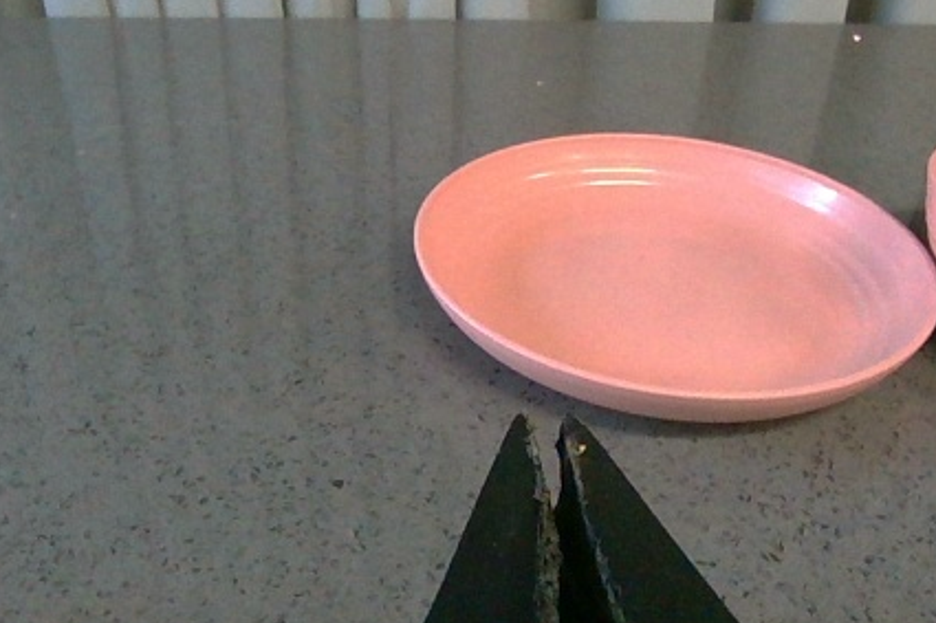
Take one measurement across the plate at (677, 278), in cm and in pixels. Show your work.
Real size ≈ 18.2 cm
Opposite edges: (415, 234), (935, 321)
Size in the image = √((935 − 415)² + (321 − 234)²) = 527 px
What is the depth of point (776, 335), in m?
0.321
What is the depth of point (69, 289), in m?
0.355
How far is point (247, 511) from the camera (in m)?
0.252
